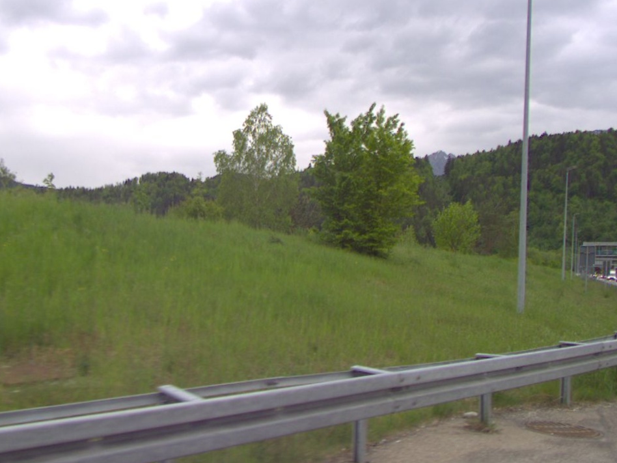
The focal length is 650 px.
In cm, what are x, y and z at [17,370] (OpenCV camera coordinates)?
(-253, 117, 527)

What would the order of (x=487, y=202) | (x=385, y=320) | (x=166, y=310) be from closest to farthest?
(x=166, y=310)
(x=385, y=320)
(x=487, y=202)

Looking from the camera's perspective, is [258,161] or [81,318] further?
[258,161]

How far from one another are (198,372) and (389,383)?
3120 millimetres

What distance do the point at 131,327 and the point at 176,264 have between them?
4.96 metres

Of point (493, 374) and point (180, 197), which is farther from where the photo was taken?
point (180, 197)

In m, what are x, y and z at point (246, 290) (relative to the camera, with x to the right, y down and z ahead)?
(-1.05, 0.97, 11.07)

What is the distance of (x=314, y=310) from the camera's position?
11.3 metres

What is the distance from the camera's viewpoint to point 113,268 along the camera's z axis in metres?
10.1

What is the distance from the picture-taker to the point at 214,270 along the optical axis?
12.6m

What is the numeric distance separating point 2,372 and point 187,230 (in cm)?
1213

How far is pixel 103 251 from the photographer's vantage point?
1047 centimetres

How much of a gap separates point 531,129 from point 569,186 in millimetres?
48647

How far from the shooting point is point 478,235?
72.5 m

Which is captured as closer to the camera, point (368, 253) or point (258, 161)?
point (368, 253)

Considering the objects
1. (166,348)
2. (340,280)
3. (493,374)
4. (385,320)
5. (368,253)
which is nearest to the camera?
(493,374)

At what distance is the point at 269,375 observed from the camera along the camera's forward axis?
293 inches

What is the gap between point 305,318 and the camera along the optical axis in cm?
1072

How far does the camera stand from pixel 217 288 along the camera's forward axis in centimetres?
1091

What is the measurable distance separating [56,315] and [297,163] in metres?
34.0

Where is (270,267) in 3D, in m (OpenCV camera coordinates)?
(-0.85, 0.76, 14.51)

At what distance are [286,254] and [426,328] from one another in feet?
23.2

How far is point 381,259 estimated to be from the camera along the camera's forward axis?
25286mm
